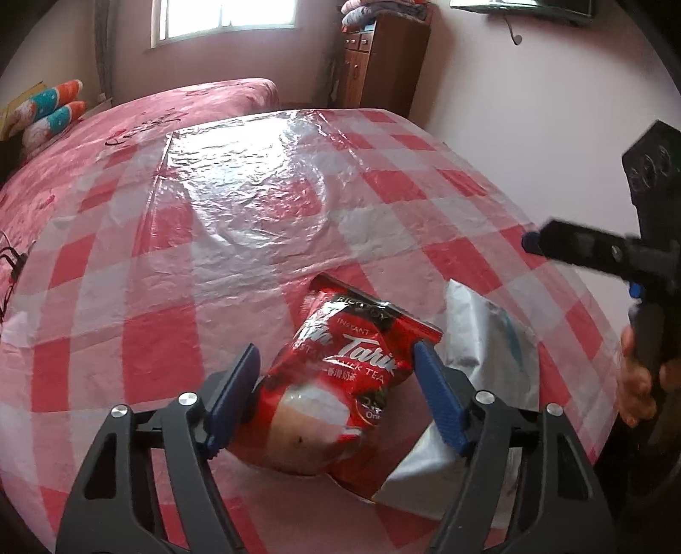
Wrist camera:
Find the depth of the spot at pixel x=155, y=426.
It's roughly 0.058 m from the lens.
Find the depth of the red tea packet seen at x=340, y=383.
It's roughly 0.094 m from the lens.
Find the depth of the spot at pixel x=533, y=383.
It's roughly 0.113 m from the lens.
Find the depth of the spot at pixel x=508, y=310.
It's roughly 0.170 m from the lens.
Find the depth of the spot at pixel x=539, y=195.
It's roughly 0.558 m from the lens.
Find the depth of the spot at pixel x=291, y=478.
It's roughly 0.093 m from the lens.
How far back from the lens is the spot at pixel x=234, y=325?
I'd say 0.139 m.
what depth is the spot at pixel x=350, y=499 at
Estimated at 0.089 m.
